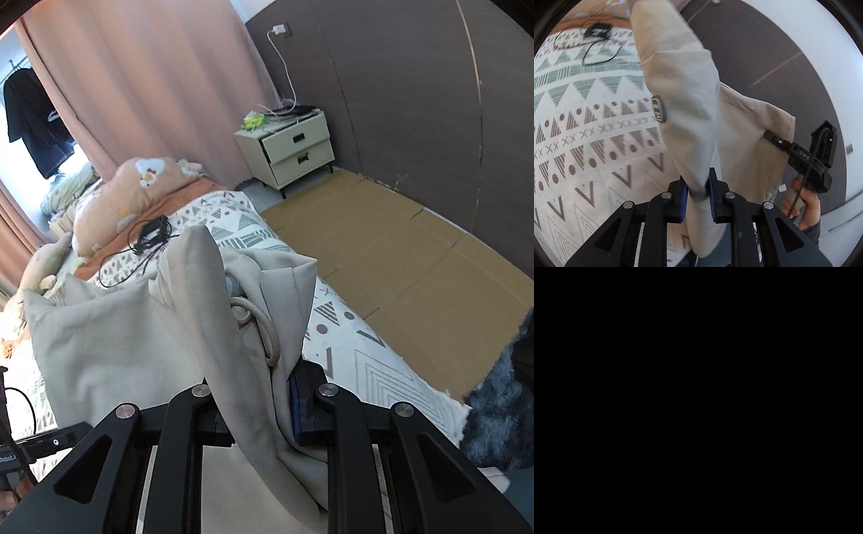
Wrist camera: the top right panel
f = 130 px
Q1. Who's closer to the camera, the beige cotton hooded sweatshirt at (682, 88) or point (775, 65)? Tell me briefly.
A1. The beige cotton hooded sweatshirt at (682, 88), it seems.

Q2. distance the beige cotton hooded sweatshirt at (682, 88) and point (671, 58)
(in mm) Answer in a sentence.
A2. It's about 22 mm.

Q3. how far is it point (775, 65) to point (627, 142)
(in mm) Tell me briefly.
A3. Best guess: 1105 mm.

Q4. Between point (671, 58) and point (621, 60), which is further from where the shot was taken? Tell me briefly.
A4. Probably point (621, 60).

